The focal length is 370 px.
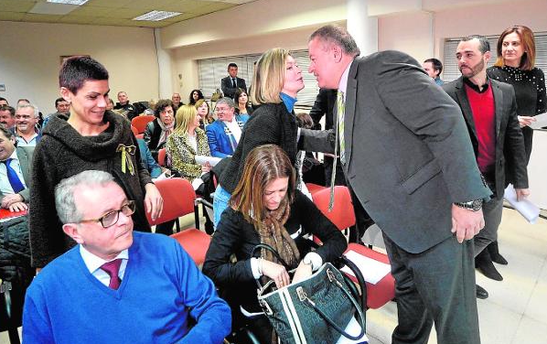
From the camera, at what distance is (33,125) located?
3391 millimetres

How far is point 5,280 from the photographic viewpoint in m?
1.87

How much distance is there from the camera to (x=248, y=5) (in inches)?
303

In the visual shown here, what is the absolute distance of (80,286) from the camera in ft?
3.60

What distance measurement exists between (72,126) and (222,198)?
2.63ft

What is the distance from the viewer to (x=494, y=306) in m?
2.43

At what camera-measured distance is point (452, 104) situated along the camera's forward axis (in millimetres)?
1266

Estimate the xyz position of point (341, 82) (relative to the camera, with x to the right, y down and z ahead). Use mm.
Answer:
(281, -367, 1505)

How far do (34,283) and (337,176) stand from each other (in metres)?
2.79

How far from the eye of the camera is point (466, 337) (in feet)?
4.85

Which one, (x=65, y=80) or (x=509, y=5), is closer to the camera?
(x=65, y=80)

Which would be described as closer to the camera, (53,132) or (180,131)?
(53,132)

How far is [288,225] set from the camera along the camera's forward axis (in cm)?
172

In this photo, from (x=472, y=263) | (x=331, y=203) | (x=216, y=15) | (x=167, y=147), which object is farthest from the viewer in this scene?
(x=216, y=15)

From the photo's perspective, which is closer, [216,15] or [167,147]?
[167,147]

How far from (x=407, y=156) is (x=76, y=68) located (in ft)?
4.32

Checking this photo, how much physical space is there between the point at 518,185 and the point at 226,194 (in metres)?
1.79

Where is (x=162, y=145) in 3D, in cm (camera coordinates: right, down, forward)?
(-149, -35, 493)

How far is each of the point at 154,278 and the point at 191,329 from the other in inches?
8.0

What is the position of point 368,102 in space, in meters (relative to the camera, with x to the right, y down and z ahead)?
(0.36, -0.26, 1.39)

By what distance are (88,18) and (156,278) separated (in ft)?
32.5

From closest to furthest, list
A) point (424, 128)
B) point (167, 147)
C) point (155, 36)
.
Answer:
point (424, 128) → point (167, 147) → point (155, 36)

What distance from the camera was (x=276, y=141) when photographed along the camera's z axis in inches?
69.4
